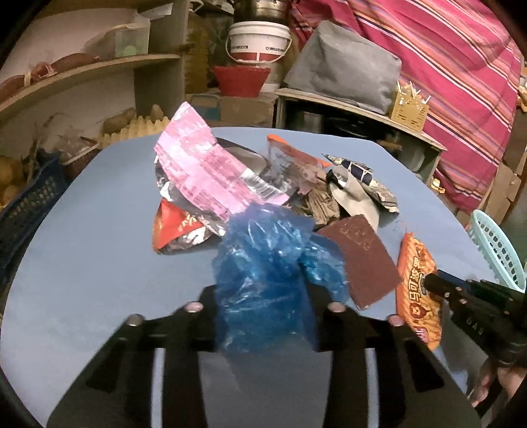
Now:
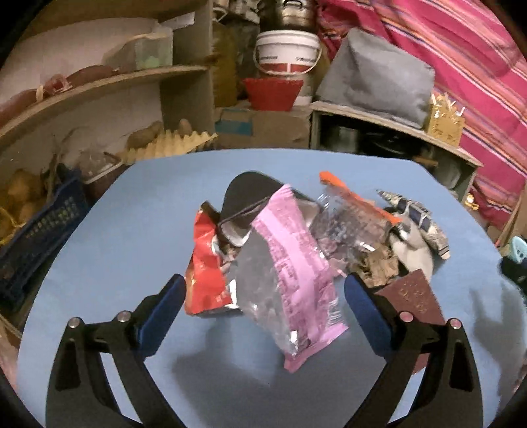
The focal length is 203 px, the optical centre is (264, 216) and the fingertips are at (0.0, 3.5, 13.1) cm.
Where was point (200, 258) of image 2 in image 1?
[167, 205]
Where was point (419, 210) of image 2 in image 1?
[361, 168]
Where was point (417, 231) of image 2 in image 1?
[358, 183]
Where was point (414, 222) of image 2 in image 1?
[356, 177]
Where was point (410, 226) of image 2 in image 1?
[348, 177]
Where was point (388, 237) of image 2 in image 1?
[328, 186]
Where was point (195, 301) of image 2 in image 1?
[162, 237]
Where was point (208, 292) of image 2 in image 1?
[172, 226]
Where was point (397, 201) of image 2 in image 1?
[340, 161]
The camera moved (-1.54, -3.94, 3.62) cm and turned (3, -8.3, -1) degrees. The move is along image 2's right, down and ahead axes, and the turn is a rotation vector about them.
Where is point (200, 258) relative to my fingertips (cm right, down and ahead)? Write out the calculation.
Same point in image 1: (167, 205)
Lens distortion: too large to triangulate
Depth by eye ≈ 14.5 cm
Right of the camera ≈ -4.8 cm
Down from the camera ≈ 3.2 cm
From the fingertips = (right, down, depth) − fingertips = (-4.8, 3.2, 14.5) − (0.0, 3.5, 13.1) = (-4.8, -0.3, 1.4) cm
If I closed now, would that point be between the fingertips? no
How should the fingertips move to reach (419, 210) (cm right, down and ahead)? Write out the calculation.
Same point in image 1: (361, 168)
Lens distortion: too large to triangulate
Depth by eye ≈ 17.2 cm
Right of the camera ≈ 16.7 cm
Down from the camera ≈ -0.7 cm
From the fingertips = (right, down, depth) − fingertips = (16.7, -0.7, 17.2) − (0.0, 3.5, 13.1) = (16.7, -4.2, 4.1) cm
If I closed now, would that point be between the fingertips? no
